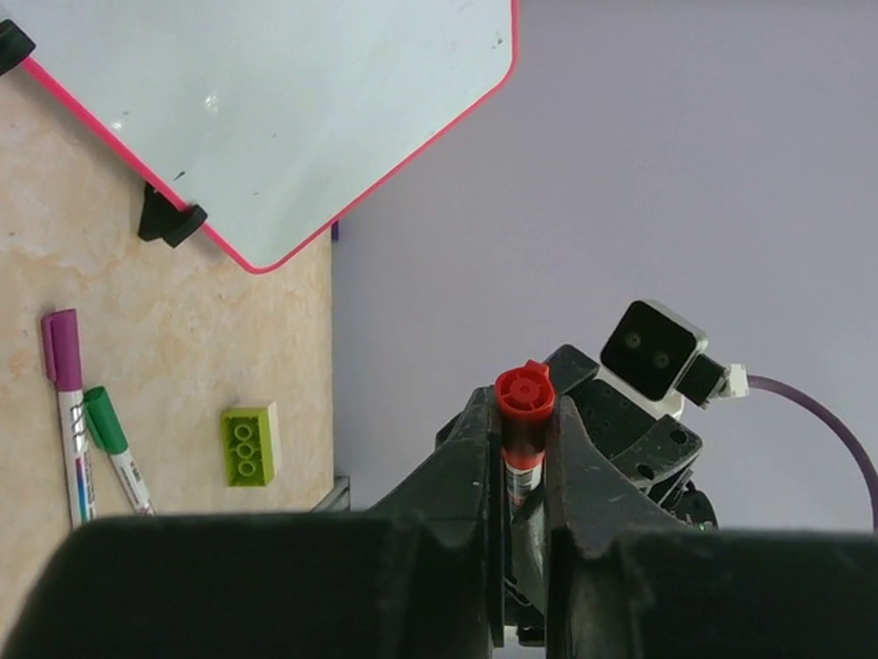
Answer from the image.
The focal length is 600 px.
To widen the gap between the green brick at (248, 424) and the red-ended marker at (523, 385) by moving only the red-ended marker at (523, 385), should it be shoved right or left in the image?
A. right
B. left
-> A
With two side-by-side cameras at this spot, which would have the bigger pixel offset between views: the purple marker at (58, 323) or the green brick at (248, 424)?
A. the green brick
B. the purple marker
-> B
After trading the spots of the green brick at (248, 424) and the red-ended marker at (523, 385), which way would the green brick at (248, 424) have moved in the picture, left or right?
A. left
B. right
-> B
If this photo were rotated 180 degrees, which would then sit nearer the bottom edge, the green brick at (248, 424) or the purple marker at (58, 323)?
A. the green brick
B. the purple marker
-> B
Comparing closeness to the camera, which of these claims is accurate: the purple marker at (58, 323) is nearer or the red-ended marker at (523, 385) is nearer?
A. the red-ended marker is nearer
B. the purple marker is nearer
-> A
